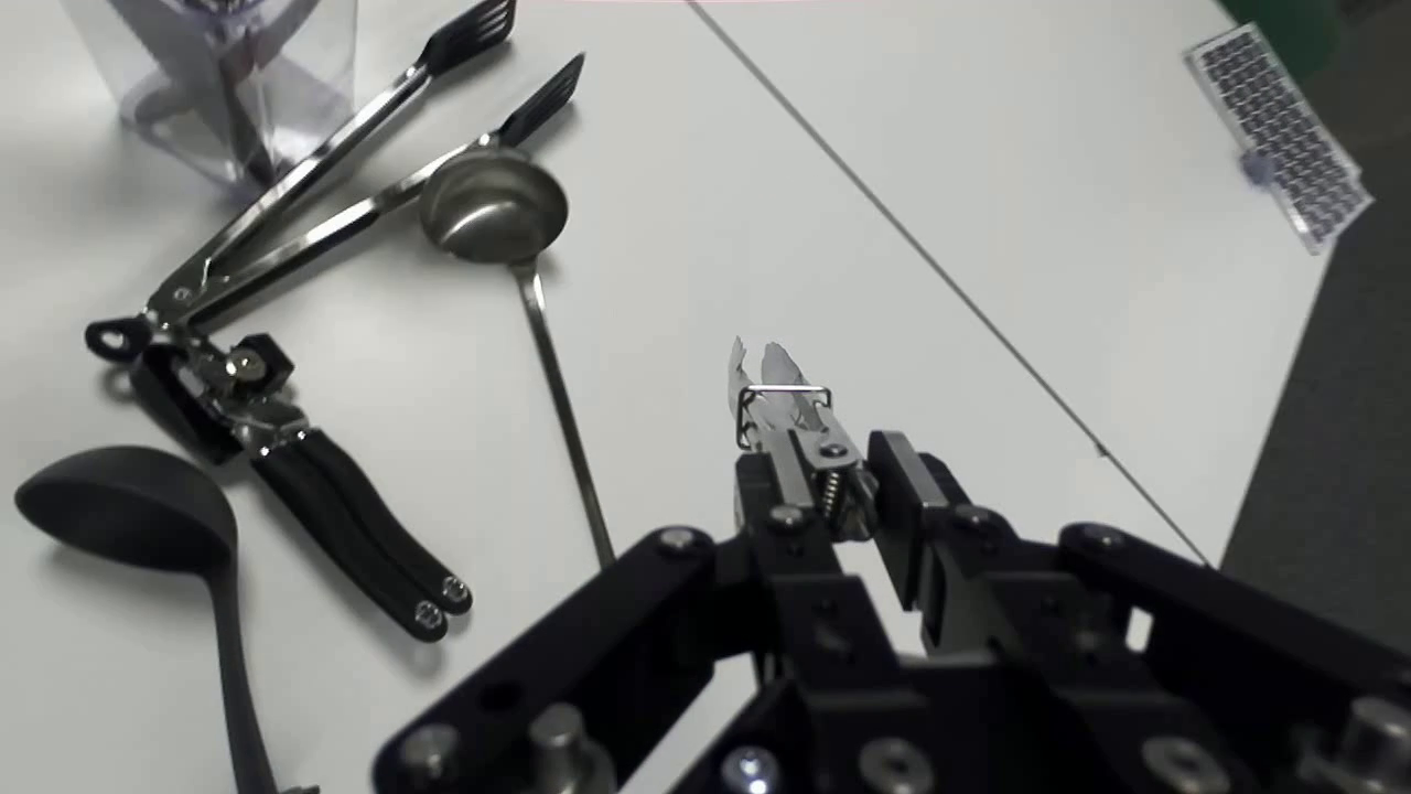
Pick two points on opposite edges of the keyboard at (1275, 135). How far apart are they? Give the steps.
Real size ≈ 29.7 cm
Opposite edges: (1206, 40), (1344, 230)
Size in the image = √((1344 - 1206)² + (230 - 40)²) = 235 px
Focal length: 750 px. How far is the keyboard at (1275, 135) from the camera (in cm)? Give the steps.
Depth = focal length × real size / size in the image = 750 × 29.7 / 235 = 94.8 cm
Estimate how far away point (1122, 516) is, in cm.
65.8
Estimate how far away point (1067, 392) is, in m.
0.677
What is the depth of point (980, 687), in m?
0.092
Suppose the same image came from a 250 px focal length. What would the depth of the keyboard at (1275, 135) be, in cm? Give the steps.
Depth = focal length × real size / size in the image = 250 × 29.7 / 235 = 31.6 cm
